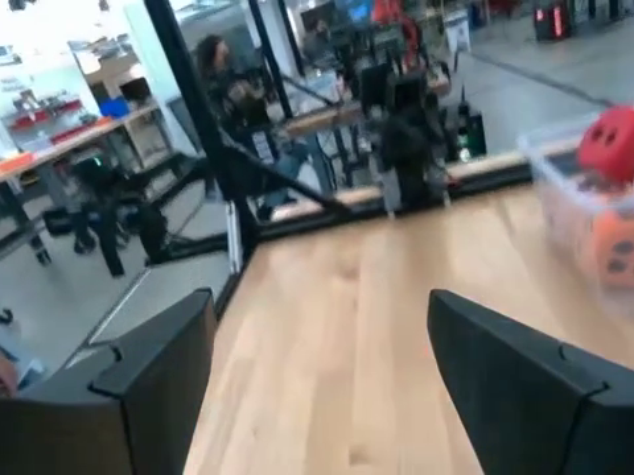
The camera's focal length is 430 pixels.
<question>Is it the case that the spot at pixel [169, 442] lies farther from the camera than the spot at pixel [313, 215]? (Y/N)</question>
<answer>N.</answer>
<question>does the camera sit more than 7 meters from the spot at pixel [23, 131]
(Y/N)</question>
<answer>N.</answer>
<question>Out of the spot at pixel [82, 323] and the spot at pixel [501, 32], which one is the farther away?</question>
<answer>The spot at pixel [501, 32].</answer>
